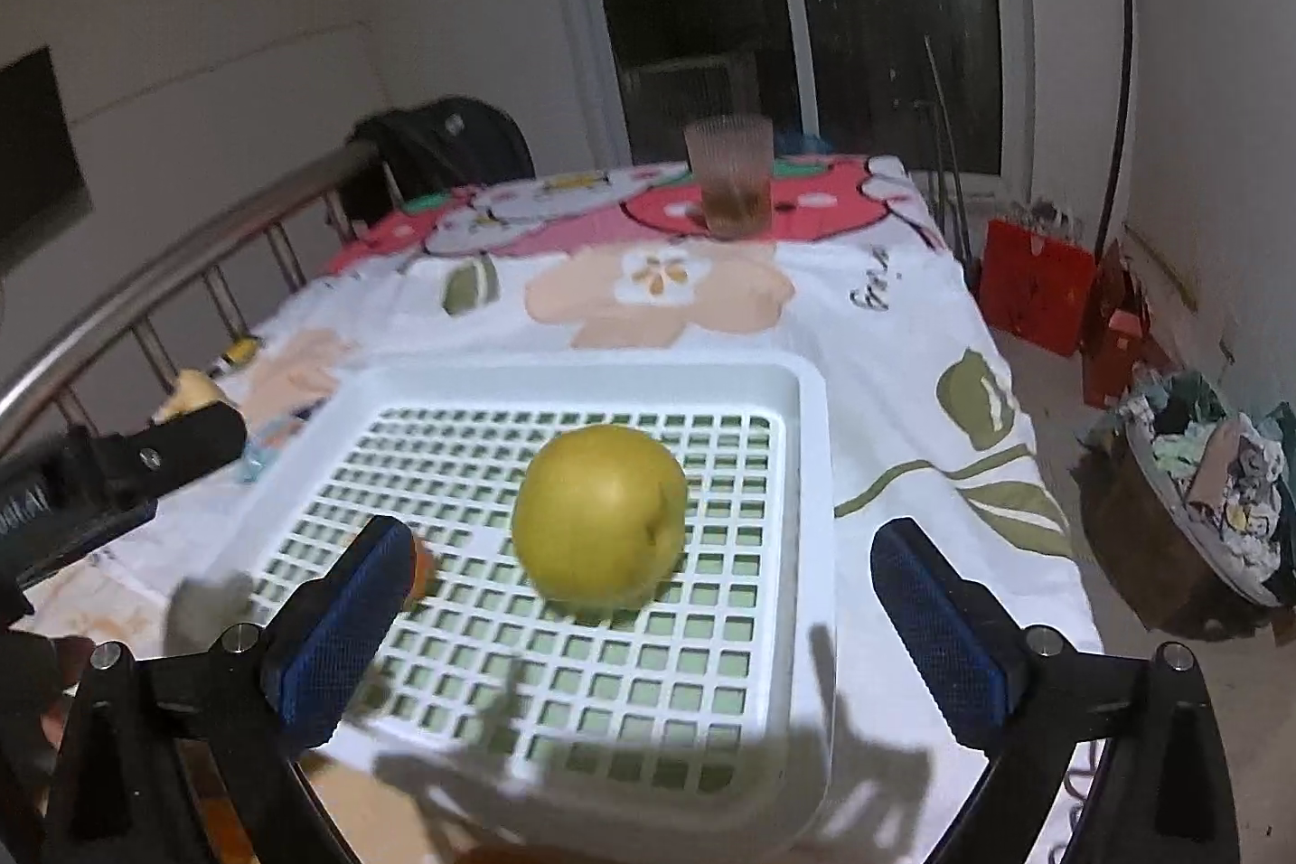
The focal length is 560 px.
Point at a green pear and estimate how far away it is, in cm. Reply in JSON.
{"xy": [599, 516], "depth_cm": 18.5}
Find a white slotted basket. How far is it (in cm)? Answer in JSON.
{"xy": [810, 464], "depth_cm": 23.0}
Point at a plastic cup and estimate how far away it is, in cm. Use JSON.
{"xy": [730, 186], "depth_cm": 51.0}
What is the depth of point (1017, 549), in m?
0.195
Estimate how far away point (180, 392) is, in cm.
33.8
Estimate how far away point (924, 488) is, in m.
0.227
